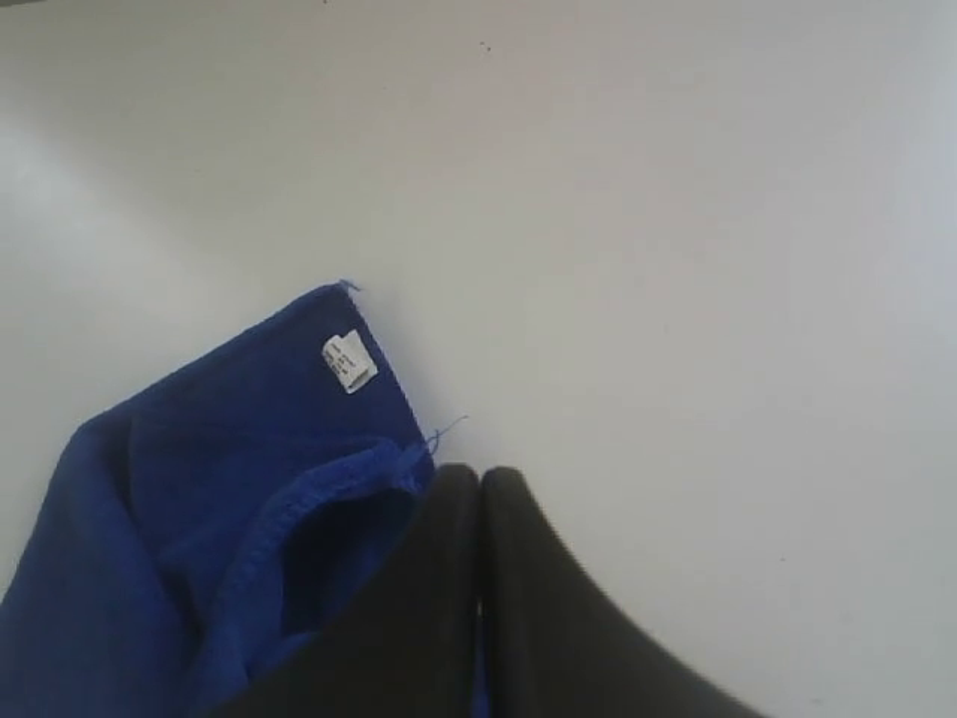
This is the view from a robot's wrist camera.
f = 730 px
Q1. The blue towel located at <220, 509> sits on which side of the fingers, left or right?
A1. Hmm, left.

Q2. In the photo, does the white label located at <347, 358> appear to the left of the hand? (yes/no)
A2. Yes

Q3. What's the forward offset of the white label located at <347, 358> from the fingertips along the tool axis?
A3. Around 21.1 cm to go.

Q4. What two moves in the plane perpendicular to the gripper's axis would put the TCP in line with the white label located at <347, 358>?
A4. Shift 5.6 cm to the left and 5.8 cm down.

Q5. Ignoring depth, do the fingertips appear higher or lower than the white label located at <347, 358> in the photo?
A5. The fingertips are lower in the photo.

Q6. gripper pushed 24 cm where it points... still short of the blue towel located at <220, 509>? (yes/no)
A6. No

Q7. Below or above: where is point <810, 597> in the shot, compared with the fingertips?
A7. Point <810, 597> appears below the fingertips in the shot.

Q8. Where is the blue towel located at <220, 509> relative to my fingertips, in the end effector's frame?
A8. In the gripper's own frame, the offset from the fingertips to the blue towel located at <220, 509> is 11.0 cm to the left, 11.5 cm down and 17.7 cm forward.

